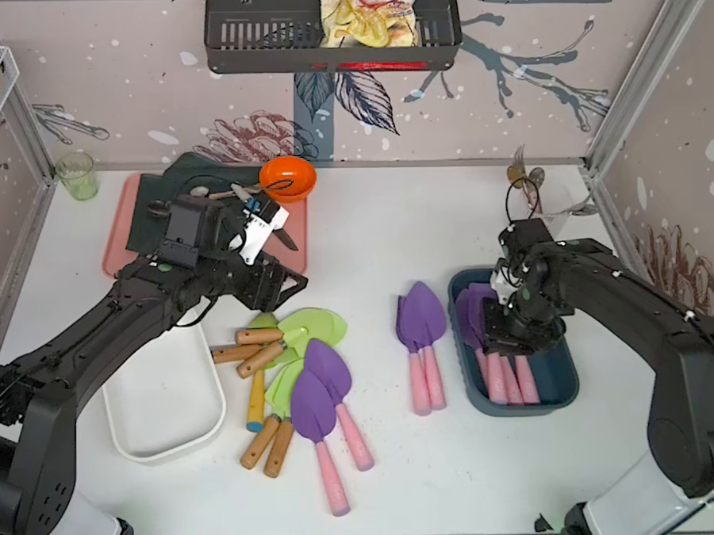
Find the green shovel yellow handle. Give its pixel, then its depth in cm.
(254, 421), 84.8 cm
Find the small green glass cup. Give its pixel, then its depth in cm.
(77, 169), 118.0 cm
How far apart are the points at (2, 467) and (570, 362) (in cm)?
78.5
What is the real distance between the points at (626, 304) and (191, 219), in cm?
47.2
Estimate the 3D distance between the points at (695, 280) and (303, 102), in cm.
77.2
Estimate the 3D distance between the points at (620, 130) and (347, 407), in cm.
80.7
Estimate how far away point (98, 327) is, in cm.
54.3
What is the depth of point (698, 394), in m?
0.468
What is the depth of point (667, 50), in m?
1.026
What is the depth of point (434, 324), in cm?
97.3
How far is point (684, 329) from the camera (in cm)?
50.7
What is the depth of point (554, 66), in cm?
112.7
